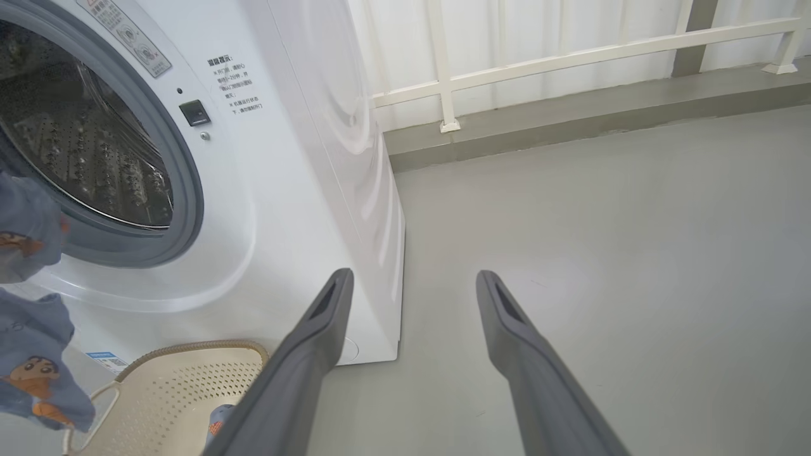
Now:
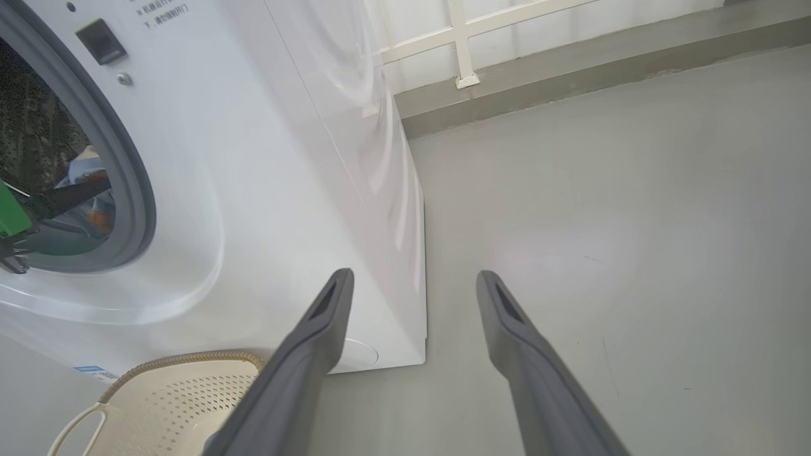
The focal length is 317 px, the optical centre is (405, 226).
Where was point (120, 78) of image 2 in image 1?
[202, 135]
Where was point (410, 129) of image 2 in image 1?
[396, 164]
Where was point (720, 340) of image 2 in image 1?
[625, 349]
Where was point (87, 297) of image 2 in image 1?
[122, 288]
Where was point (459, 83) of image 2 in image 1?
[442, 128]
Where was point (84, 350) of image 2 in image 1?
[105, 336]
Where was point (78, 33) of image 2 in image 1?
[181, 106]
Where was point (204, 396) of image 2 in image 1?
[205, 382]
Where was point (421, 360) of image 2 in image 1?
[394, 357]
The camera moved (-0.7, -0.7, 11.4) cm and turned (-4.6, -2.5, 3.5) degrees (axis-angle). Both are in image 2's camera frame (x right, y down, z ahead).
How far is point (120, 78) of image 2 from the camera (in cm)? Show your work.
Same point in image 1: (202, 135)
Lens distortion: too large to triangulate
Estimated depth: about 19.9 cm
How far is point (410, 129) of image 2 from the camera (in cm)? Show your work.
Same point in image 1: (396, 164)
Lens distortion: small
Without the rotation = (396, 164) rotated by (4.6, 2.5, -3.5) degrees = (405, 137)
Disparity in y = 137 - 129 = 8 px, too small to triangulate
Estimated depth: about 98.4 cm
